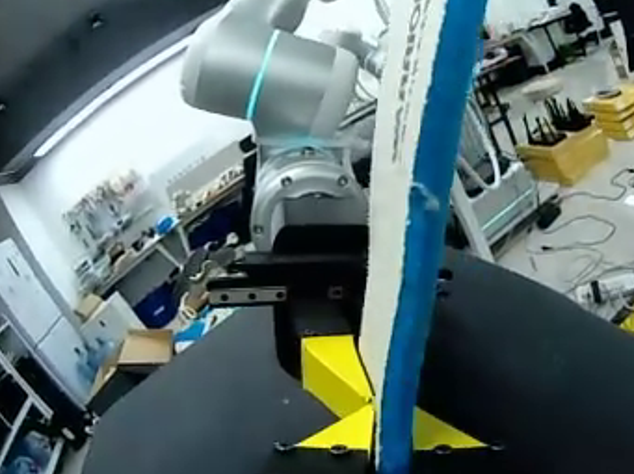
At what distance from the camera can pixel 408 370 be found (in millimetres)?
79

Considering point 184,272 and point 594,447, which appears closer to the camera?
point 594,447

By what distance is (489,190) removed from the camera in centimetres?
163.4

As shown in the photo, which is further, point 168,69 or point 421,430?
point 168,69

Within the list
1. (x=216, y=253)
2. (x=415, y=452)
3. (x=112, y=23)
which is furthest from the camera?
(x=112, y=23)

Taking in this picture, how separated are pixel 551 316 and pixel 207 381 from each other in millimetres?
439

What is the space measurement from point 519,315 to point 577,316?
5.1 cm

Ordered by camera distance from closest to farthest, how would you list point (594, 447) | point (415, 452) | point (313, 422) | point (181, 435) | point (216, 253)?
point (415, 452) → point (594, 447) → point (313, 422) → point (181, 435) → point (216, 253)

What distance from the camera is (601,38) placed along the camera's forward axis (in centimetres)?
410.3

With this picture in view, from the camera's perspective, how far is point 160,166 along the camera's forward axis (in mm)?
4537

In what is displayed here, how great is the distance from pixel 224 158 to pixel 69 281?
247.7 cm

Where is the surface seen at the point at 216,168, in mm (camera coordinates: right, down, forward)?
(-1236, -836, 4641)

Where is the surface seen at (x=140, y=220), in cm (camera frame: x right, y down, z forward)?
(-221.7, -23.8, 456.5)

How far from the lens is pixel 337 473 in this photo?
0.076 metres

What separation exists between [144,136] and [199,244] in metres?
1.543

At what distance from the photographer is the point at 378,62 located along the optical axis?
1307mm

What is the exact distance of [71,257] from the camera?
4360 millimetres

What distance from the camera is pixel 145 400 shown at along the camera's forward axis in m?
0.581

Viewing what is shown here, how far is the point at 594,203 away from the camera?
1583mm

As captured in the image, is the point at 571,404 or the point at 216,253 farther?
the point at 216,253

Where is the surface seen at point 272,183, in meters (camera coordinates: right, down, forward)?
(-0.035, -0.041, 0.301)

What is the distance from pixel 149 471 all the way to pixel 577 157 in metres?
2.314
